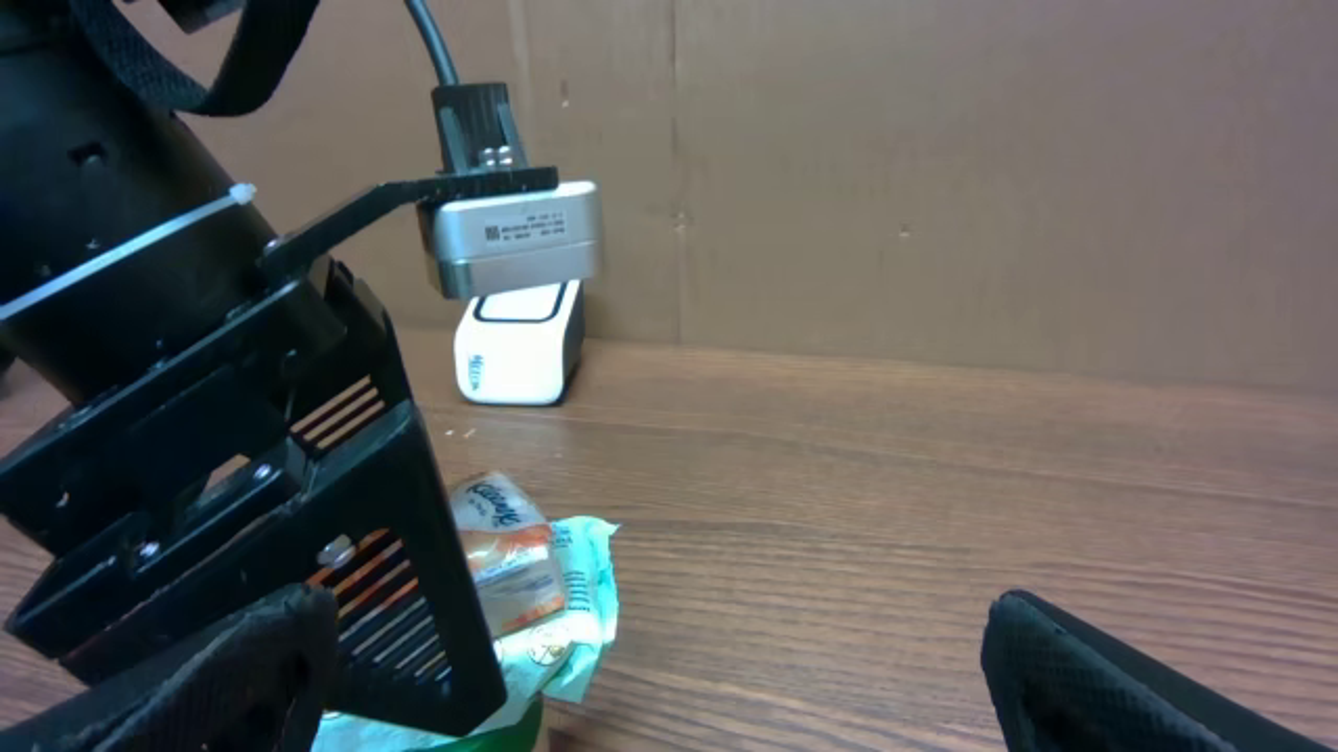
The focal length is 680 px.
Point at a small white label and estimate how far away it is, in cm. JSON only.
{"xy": [532, 226], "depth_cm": 15.7}
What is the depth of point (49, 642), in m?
0.109
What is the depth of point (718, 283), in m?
0.623
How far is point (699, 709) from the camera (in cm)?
29.2
